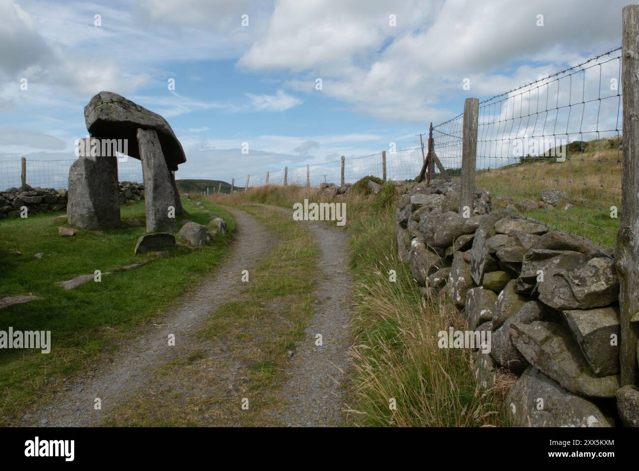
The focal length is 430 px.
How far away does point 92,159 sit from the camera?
11.8m

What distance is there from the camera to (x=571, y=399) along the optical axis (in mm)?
2992

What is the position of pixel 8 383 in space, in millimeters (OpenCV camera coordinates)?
(-3557, 1696, 4910)

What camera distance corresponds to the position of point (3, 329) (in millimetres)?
6043

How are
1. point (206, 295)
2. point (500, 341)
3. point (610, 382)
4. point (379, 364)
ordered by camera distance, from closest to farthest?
point (610, 382) < point (500, 341) < point (379, 364) < point (206, 295)

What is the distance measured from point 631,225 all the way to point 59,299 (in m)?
7.76

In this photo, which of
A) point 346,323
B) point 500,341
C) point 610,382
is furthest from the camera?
point 346,323

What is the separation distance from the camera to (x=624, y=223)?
9.75 feet

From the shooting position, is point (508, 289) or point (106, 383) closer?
point (508, 289)

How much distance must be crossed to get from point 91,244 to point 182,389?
7.20 metres

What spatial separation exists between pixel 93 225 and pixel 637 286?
12.1 m

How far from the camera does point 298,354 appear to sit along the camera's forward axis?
222 inches

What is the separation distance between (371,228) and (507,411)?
7.50 meters

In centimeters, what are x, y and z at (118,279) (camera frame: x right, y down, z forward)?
(-386, 85, 822)

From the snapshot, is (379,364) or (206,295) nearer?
(379,364)

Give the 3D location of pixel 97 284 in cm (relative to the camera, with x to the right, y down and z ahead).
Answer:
(-409, 91, 788)

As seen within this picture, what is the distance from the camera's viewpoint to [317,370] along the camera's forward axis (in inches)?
205

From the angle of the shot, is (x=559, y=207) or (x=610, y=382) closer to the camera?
(x=610, y=382)

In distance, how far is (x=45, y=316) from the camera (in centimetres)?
647

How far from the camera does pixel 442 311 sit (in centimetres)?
467

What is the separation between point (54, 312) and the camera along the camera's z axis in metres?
6.63

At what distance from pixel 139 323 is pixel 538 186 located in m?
9.59

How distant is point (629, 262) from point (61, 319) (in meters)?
7.03
